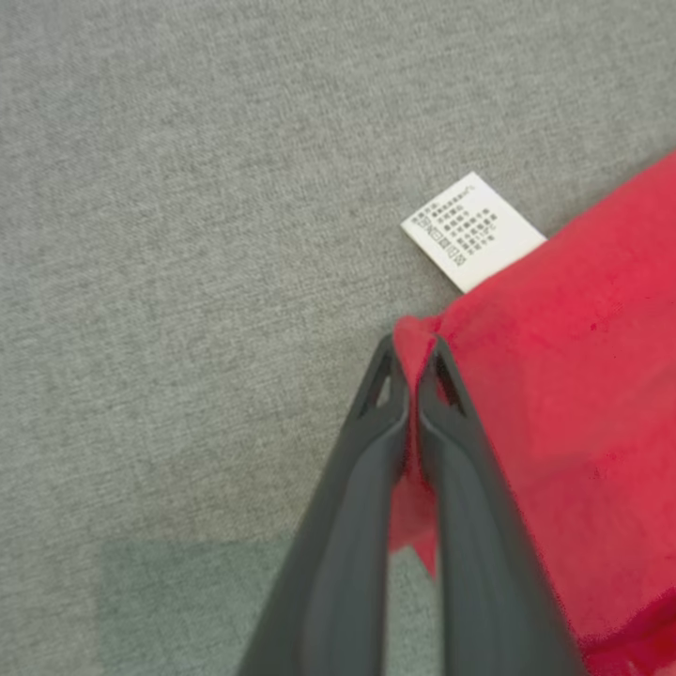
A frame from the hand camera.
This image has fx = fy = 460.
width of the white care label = 2.7 centimetres
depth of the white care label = 12.9 centimetres
